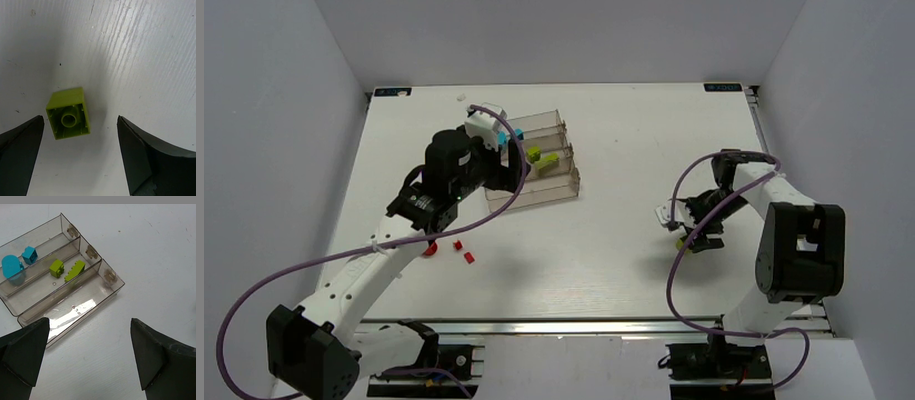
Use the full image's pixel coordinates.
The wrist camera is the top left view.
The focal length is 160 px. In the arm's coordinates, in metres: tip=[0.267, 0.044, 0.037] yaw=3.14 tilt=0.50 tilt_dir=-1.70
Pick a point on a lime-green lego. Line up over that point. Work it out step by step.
Lime-green lego: pixel (69, 114)
Where the gripper would land: (79, 118)
Offset right in the image ≈ -0.010 m
Offset up in the image ≈ 0.012 m
Image right, in the arm's axes = (cos(yaw), sin(yaw)) = (cos(3.14), sin(3.14)) = (-1.000, 0.002)
Image up, in the arm's axes = (-sin(yaw), cos(yaw)) = (-0.002, -1.000)
Move = offset right × image right + offset up × image up = -0.010 × (-1.000, 0.002) + 0.012 × (-0.002, -1.000) = (0.010, -0.012) m
Goal = tip + move = (0.267, 0.044) + (0.010, -0.012) = (0.277, 0.032) m
Distance to move = √(0.010² + (-0.012)²) = 0.016 m
Already lined up (within 0.02 m)? 0.016 < 0.02, so yes
